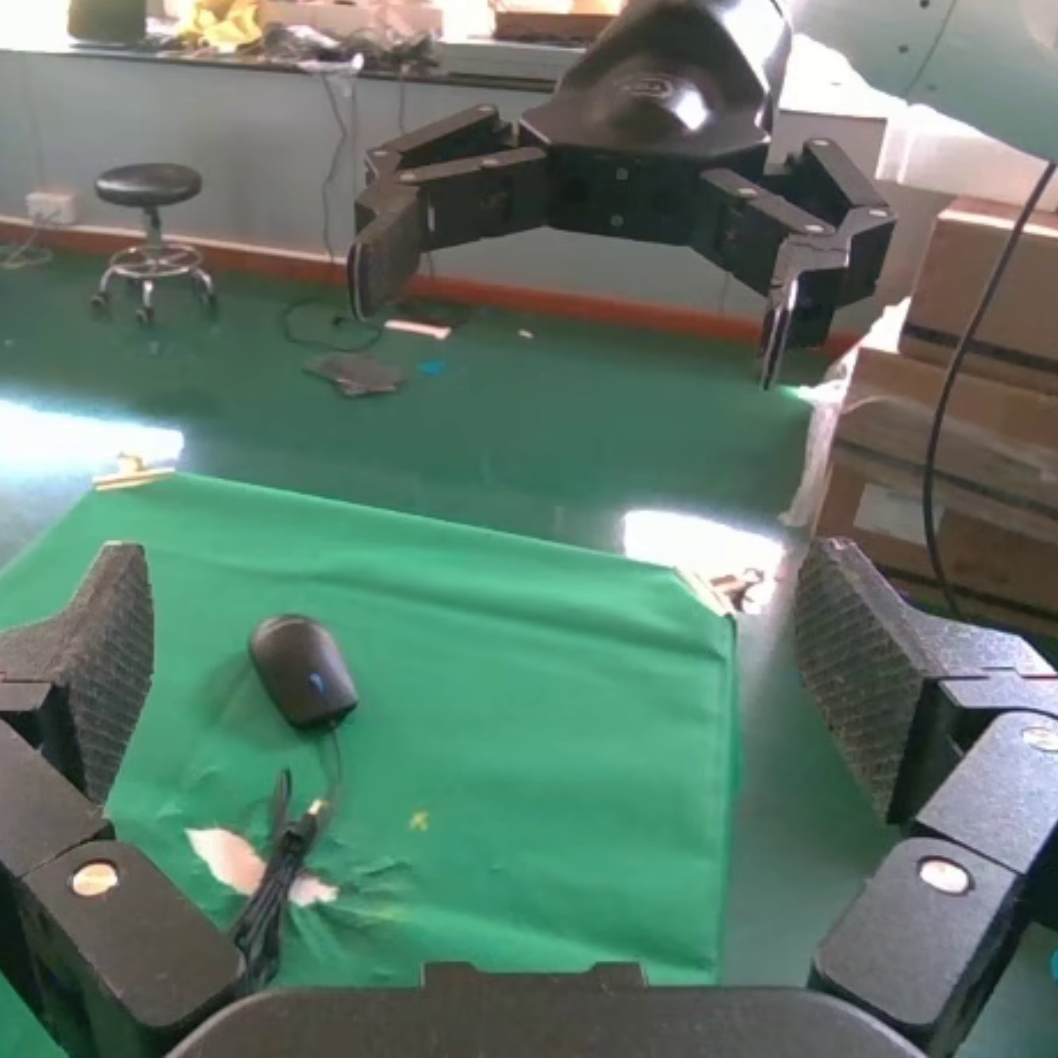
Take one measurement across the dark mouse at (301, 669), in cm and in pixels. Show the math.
Physical size ~ 5.8 cm
Edges: (265, 688), (339, 651)
Size in the image = sqrt((339 - 265)**2 + (688 - 651)**2) = 83 px
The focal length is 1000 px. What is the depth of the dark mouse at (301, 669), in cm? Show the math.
Distance = focal length * physical size / size in the image = 1000 * 5.8 / 83 = 69.9 cm
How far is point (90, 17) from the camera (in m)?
3.197
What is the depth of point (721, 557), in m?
2.189
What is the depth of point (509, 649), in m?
0.778
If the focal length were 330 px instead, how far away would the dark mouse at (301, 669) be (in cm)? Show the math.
Distance = focal length * physical size / size in the image = 330 * 5.8 / 83 = 23.1 cm
